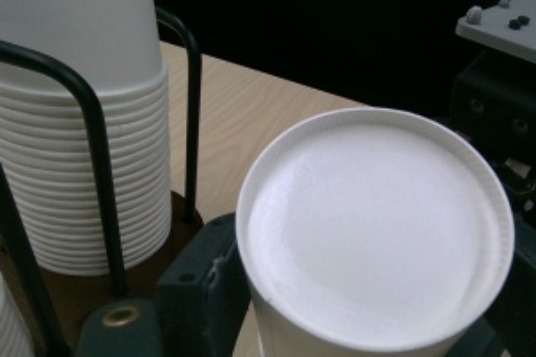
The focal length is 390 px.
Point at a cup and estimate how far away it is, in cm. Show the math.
Location: (375, 267)
Edges: (250, 289), (513, 233)
Apparent span = √((513 - 250)² + (289 - 233)²) = 269 px
True span ≈ 5.0 cm
Distance = focal length · true span / apparent span = 390 · 5.0 / 269 = 7.2 cm
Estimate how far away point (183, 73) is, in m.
0.45
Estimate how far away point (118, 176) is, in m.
0.17
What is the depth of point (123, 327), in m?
0.06
